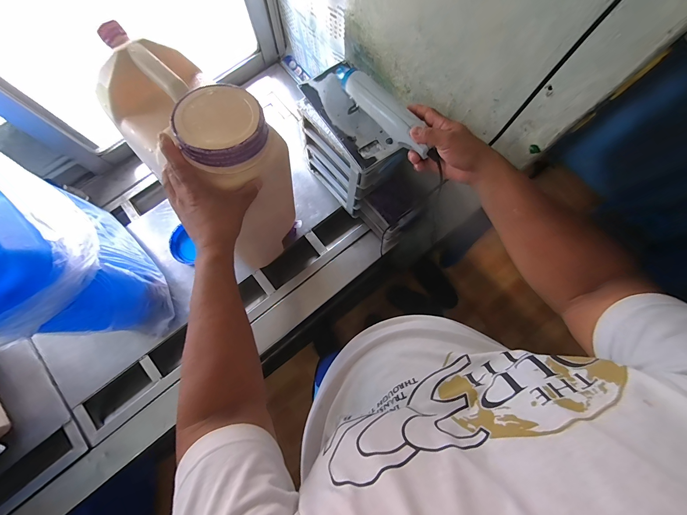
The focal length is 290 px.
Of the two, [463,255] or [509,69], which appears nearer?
[509,69]

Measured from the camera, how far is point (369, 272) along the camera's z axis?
1450 mm

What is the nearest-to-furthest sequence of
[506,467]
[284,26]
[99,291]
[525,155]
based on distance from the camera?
[506,467], [525,155], [99,291], [284,26]

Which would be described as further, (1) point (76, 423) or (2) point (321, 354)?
(2) point (321, 354)

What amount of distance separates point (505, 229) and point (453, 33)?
28.4 centimetres

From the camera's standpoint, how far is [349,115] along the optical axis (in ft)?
2.006

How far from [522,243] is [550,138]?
0.490ft

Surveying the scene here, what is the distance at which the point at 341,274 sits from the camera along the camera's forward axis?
1047mm

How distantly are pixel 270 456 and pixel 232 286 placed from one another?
0.206 metres

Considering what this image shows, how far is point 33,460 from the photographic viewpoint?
79.0 cm

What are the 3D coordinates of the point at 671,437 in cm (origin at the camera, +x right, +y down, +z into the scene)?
(19.1, 10.5, 17.1)

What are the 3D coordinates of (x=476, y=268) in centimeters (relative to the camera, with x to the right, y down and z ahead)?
(63.3, 5.3, 140.1)

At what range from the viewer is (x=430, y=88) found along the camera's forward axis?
510 millimetres

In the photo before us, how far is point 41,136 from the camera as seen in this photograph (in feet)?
2.335

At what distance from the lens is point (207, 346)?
0.328 meters

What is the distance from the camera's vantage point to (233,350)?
0.343 metres

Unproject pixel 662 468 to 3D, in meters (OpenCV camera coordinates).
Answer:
(0.173, 0.115, 0.159)

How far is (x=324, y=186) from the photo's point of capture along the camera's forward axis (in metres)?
0.862

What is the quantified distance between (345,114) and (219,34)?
0.566 m

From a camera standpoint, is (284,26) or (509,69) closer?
(509,69)

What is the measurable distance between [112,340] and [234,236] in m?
0.662

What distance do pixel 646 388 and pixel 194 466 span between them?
34.7 centimetres

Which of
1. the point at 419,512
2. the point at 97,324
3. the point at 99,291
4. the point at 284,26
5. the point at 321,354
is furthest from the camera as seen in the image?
the point at 321,354
